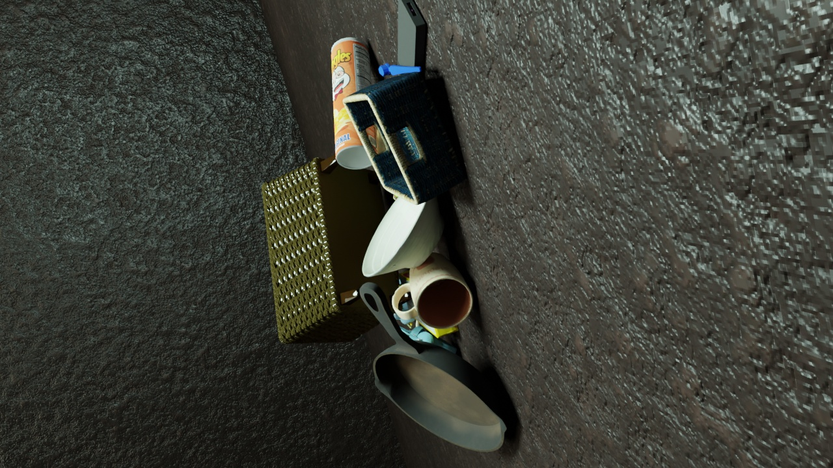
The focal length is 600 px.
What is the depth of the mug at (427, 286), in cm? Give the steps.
Endpoints: (399, 318), (458, 270)
Real size ≈ 11.0 cm
Size in pixels = √((458 - 399)² + (318 - 270)²) = 76 px
Distance = focal length × real size / size in pixels = 600 × 11.0 / 76 = 86.8 cm
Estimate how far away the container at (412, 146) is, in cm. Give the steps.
Endpoints: (379, 81), (436, 197)
Real size ≈ 16.7 cm
Size in pixels = √((436 - 379)² + (197 - 81)²) = 129 px
Distance = focal length × real size / size in pixels = 600 × 16.7 / 129 = 77.7 cm
